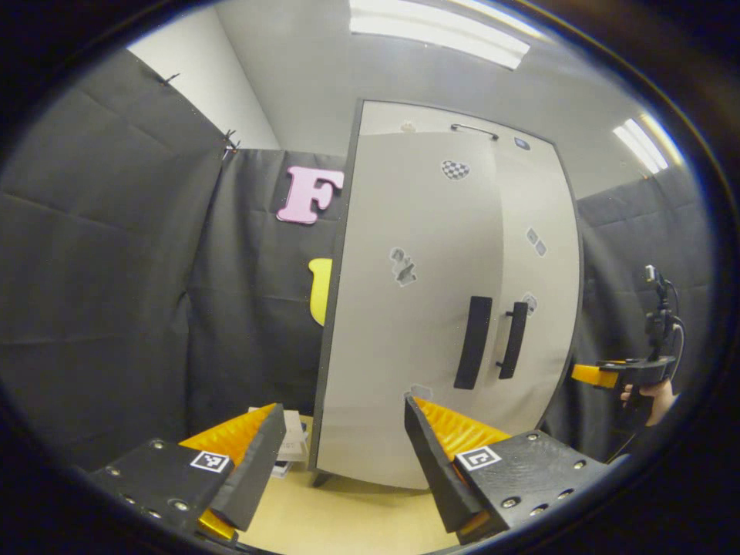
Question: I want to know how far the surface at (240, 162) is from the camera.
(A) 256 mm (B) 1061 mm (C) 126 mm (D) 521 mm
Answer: B

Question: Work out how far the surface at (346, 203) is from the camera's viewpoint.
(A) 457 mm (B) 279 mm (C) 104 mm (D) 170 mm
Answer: A

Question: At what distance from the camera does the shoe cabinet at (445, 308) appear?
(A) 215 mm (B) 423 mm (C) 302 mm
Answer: B

